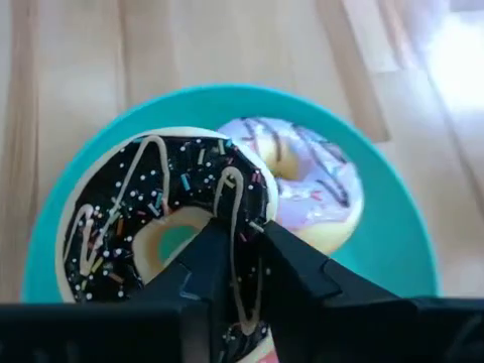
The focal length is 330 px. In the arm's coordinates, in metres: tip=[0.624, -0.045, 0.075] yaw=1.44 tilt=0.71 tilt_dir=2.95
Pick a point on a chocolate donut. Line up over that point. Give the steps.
Chocolate donut: at (162, 237)
Spot straight below the gripper: (247, 237)
Error right in the picture ≈ -0.028 m
Error up in the picture ≈ 0.000 m
Picture right, in the arm's axes = (cos(yaw), sin(yaw)) = (cos(1.44), sin(1.44)) = (0.130, 0.991)
Picture up, in the arm's axes = (-sin(yaw), cos(yaw)) = (-0.991, 0.130)
Move = error right * picture right + error up * picture up = -0.028 * (0.130, 0.991) + 0.000 * (-0.991, 0.130) = (-0.004, -0.028) m
Goal = tip + move = (0.624, -0.045) + (-0.004, -0.028) = (0.620, -0.073) m
Length of the move = sqrt((-0.004)^2 + (-0.028)^2) = 0.028 m
Lined up already (within 0.02 m)? 0.028 >= 0.02, so no
